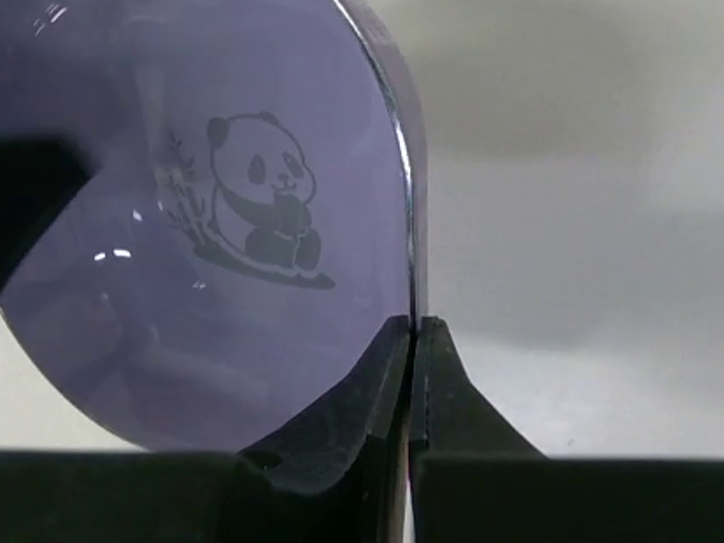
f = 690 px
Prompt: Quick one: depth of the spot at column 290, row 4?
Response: 16.1cm

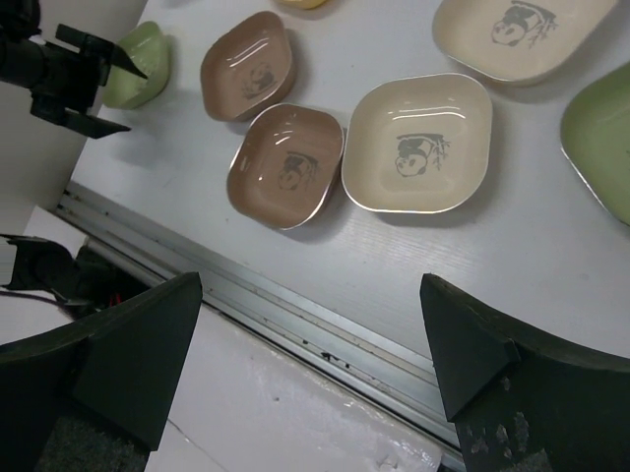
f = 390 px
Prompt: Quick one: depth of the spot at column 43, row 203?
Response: 73.1cm

